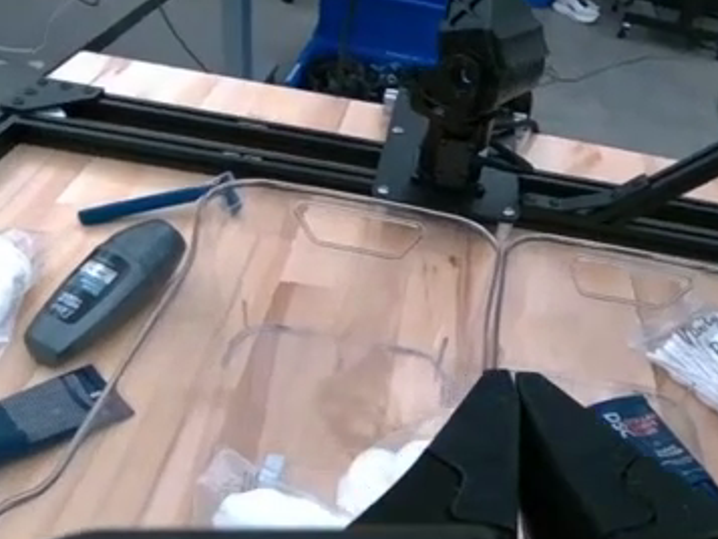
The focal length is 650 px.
How far does the camera sit from point x=270, y=258? Tell me briefly.
506 millimetres, roughly.
Give me the direct distance from point x=220, y=417 to point x=270, y=258. Tell me briefly.
That's roughly 148 millimetres.
depth check: point x=421, y=109 beyond point x=99, y=11?
No
If you stretched a string from point x=47, y=63 straight to point x=121, y=89, how long would it be? Tell me briefly.
I get 2106 millimetres.
Compare point x=45, y=167 with point x=121, y=89: which one is closer to the camera? Tell me briefly.
Point x=45, y=167 is closer to the camera.
Please tell me the depth of point x=220, y=417 as seen from the camera. Tell me briefly.
It's about 393 millimetres away.
